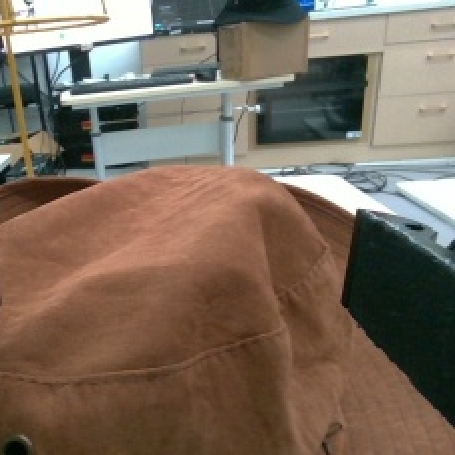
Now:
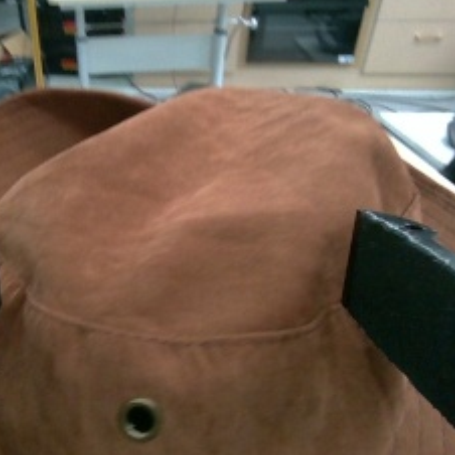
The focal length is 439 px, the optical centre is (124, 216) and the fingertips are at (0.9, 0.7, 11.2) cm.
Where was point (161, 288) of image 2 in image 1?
[46, 335]
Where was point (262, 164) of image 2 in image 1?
[170, 228]
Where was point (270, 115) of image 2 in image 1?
[193, 187]
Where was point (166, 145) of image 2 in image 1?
[90, 218]
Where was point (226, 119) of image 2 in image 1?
[158, 193]
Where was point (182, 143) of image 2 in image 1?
[107, 216]
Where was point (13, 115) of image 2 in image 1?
out of view
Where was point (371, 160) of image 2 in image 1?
[258, 218]
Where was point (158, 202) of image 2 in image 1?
[70, 266]
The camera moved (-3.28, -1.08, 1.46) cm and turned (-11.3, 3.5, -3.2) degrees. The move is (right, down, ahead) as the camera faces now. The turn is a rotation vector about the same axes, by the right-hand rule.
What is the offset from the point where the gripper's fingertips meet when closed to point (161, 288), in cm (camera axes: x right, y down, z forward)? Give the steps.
Match in image 1: (46, 335)
Lens distortion: small
Corrected for the turn = (46, 335) rotated by (11.3, -3.5, 3.2) degrees = (17, 241)
Parallax in x = 17 − 161 = -144 px
Pixels from centre = 17 − 124 = -107 px
Depth = (focal length × move right − pixels from centre × move ahead) ÷ parallax = (439 × (-3.28) − (-107) × 1.46) ÷ (-144) = (-1439.92 − (-156.22)) ÷ (-144) = -1283.7 ÷ (-144) = 8.9 cm
Right of the camera = (x − centre x) × depth ÷ focal length = (161 − 124) × 8.9 ÷ 439 = 0.8 cm
Down from the camera = (y − centre y) × depth ÷ focal length = (288 − 216) × 8.9 ÷ 439 = 1.5 cm
From the fingertips = (right, down, depth) − fingertips = (0.8, 1.5, 8.9) − (0.9, 0.7, 11.2) = (-0.1, 0.8, -2.3) cm
Would closing now pinch that exact spot? yes
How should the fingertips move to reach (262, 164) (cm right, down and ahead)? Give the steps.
Match in image 1: (170, 228)
Lens distortion: small
Corrected for the turn = (170, 228) rotated by (11.3, -3.5, 3.2) degrees = (145, 143)
Parallax in x = 145 − 262 = -117 px
Pixels from centre = 145 − 124 = 21 px
Depth = (focal length × move right − pixels from centre × move ahead) ÷ parallax = (439 × (-3.28) − 21 × 1.46) ÷ (-117) = (-1439.92 − 30.66) ÷ (-117) = -1470.58 ÷ (-117) = 12.6 cm
Right of the camera = (x − centre x) × depth ÷ focal length = (262 − 124) × 12.6 ÷ 439 = 4.0 cm
Down from the camera = (y − centre y) × depth ÷ focal length = (164 − 216) × 12.6 ÷ 439 = -1.5 cm
From the fingertips = (right, down, depth) − fingertips = (4.0, -1.5, 12.6) − (0.9, 0.7, 11.2) = (3.1, -2.2, 1.4) cm
Would closing now pinch that exact spot? no
